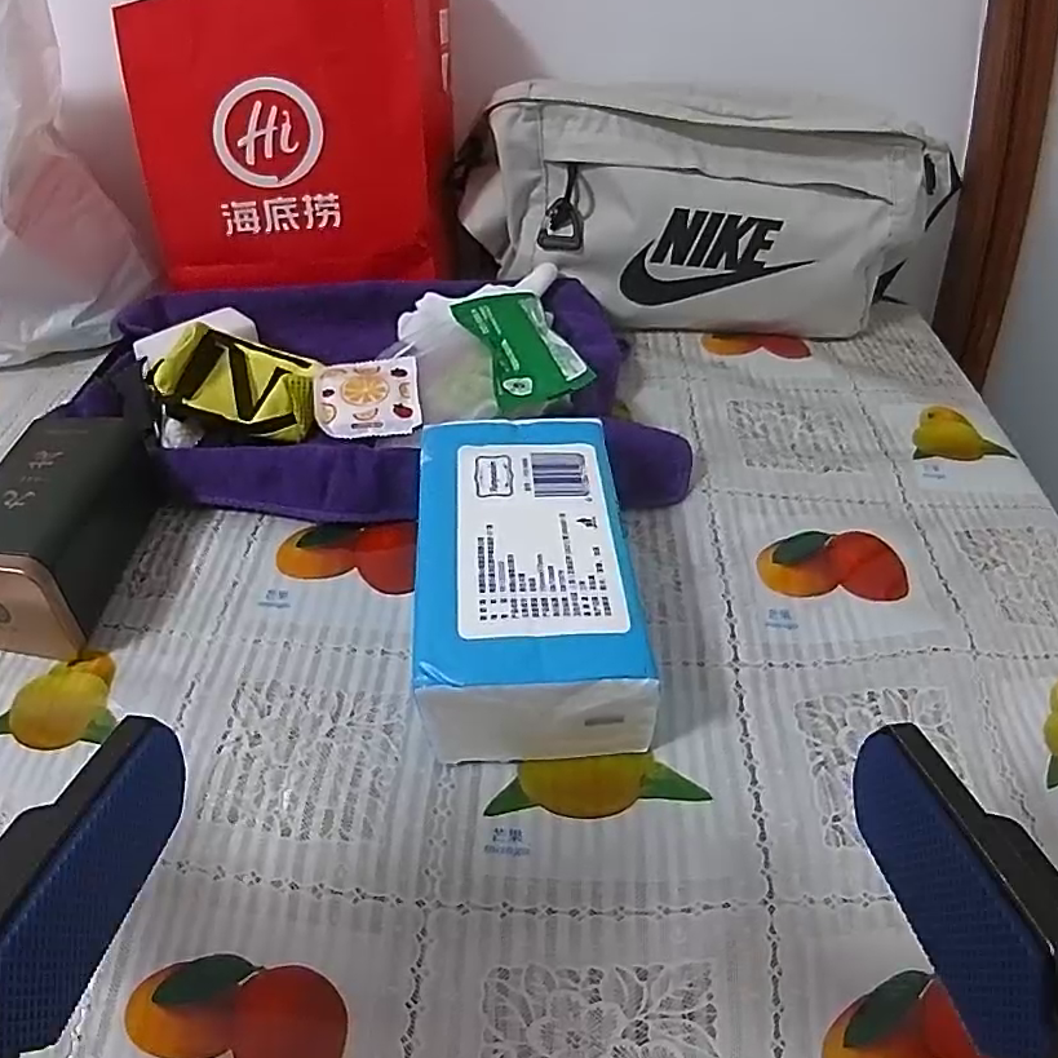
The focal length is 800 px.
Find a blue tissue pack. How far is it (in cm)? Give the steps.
Position in the image: (529, 631)
Edges: (414, 594), (636, 586)
Apparent size = sqrt((636 - 414)**2 + (594 - 586)**2) = 222 px
Physical size ~ 8.7 cm
Depth = focal length * physical size / apparent size = 800 * 8.7 / 222 = 31.4 cm
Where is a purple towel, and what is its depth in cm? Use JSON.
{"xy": [321, 478], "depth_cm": 40.9}
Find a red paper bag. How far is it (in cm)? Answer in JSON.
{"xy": [292, 105], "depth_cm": 49.8}
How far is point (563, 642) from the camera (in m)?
0.287
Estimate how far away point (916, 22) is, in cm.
55.0
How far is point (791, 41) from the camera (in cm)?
57.4
